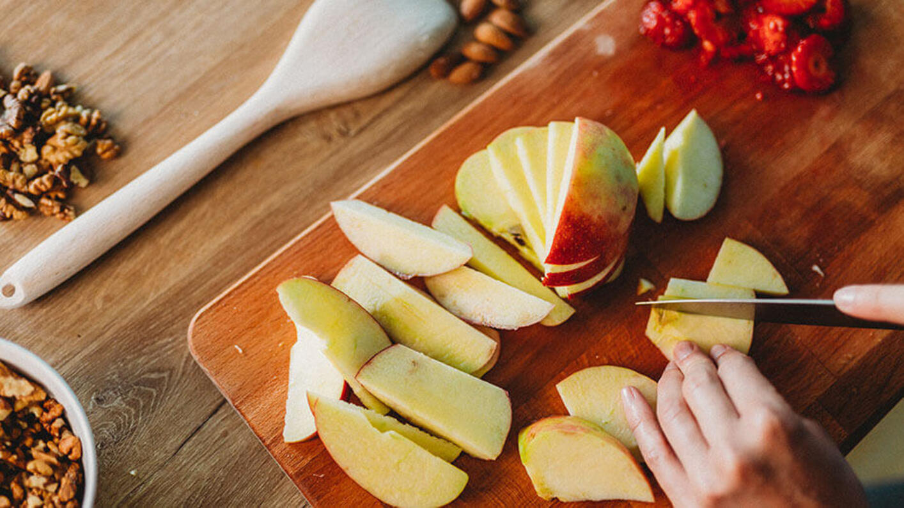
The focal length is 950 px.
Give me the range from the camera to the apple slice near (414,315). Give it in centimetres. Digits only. 39.5
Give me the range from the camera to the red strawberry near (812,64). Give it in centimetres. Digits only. 41.8
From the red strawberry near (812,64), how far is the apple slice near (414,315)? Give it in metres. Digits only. 0.207
